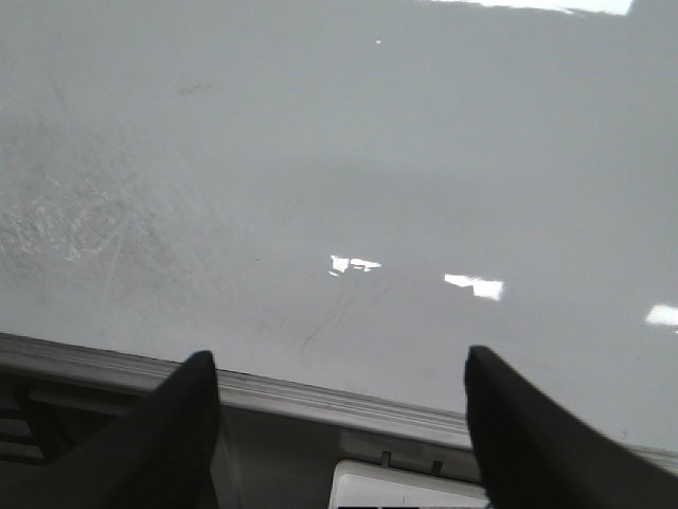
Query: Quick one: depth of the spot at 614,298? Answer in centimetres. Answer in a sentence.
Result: The spot at 614,298 is at a depth of 28.0 centimetres.
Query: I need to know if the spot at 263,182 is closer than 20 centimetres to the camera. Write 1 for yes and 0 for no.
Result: 0
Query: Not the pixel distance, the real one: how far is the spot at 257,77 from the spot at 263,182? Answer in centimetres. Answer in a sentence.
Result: The distance separating the spot at 257,77 and the spot at 263,182 is roughly 6.0 centimetres.
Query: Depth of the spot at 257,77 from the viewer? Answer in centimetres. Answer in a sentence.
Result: Measured from the camera, the spot at 257,77 is 29.9 centimetres away.
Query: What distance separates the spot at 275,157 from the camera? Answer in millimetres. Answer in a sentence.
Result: The spot at 275,157 has a depth from the camera of 301 millimetres.
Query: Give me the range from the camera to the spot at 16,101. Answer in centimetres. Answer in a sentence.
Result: The spot at 16,101 is at a depth of 31.8 centimetres.
